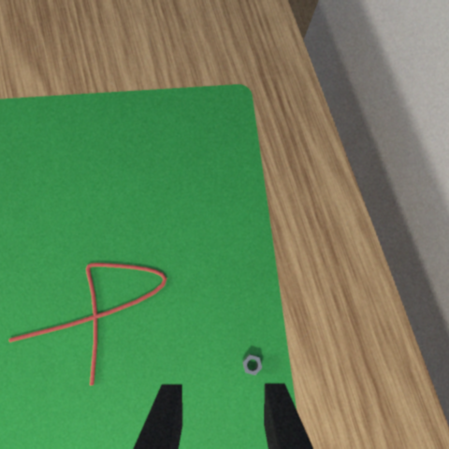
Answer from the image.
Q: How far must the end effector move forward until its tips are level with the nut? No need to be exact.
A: 27 centimetres.
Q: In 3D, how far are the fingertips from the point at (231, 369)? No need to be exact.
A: 30 centimetres.
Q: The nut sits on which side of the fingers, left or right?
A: Right.
